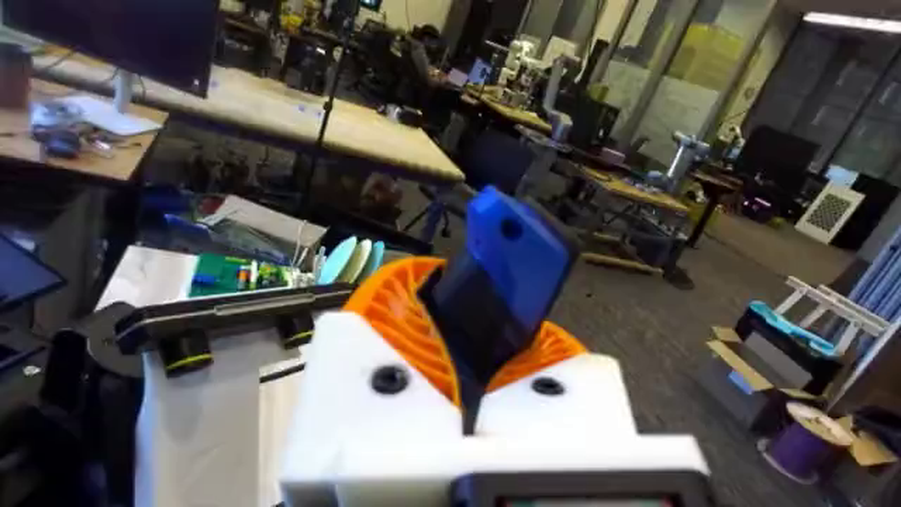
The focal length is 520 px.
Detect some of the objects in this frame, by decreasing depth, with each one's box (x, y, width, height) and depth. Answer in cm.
black computer monitor: [735, 125, 84, 71], 660.7 cm
white perforated panel: [795, 183, 69, 61], 646.1 cm
black office chair: [352, 27, 49, 76], 599.8 cm
black office chair: [403, 128, 132, 109], 343.4 cm
cardboard box: [698, 327, 120, 108], 287.9 cm
purple spool: [766, 403, 87, 79], 252.1 cm
black computer monitor: [0, 0, 220, 97], 141.7 cm
black computer mouse: [42, 131, 38, 28], 125.1 cm
black computer monitor: [0, 234, 65, 76], 75.3 cm

